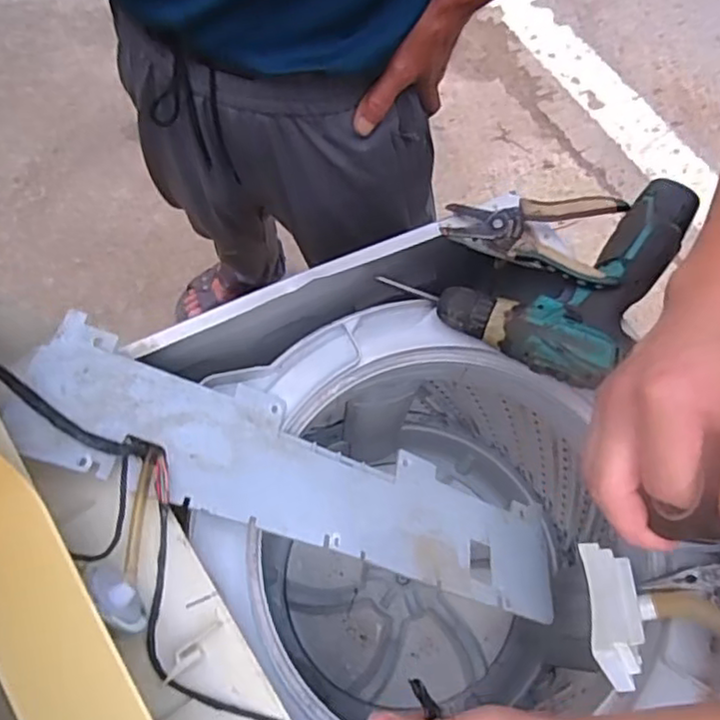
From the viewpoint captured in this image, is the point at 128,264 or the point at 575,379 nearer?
the point at 575,379

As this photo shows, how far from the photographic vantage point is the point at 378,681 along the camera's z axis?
0.839 meters

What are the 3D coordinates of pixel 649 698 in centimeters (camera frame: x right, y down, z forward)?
(22.8, 26.6, 48.8)

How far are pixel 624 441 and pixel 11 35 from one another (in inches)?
83.83

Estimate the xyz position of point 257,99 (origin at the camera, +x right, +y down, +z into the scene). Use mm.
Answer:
(-84, -215, 533)

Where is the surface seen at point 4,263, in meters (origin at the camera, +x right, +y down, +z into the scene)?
(-0.814, -0.221, 1.498)

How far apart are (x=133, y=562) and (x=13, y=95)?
1.714m

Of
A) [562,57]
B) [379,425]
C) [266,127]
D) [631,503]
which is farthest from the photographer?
[562,57]

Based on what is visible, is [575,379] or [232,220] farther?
[232,220]

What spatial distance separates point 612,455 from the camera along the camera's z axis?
0.305m

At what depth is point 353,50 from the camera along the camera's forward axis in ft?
1.594

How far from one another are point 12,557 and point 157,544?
0.367 ft

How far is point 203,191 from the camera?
716 mm

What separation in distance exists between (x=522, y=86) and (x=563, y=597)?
1.450 m

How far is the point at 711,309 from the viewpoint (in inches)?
12.08

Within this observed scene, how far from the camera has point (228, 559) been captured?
52.1 centimetres

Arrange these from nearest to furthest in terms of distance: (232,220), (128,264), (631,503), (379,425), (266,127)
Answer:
1. (631,503)
2. (266,127)
3. (232,220)
4. (379,425)
5. (128,264)

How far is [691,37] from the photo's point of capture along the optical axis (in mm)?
1775

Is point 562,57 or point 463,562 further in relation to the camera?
point 562,57

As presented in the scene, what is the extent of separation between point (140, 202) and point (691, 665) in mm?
1510

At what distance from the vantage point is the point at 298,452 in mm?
538

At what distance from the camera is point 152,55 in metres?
0.547

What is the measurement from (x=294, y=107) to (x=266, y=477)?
306 mm
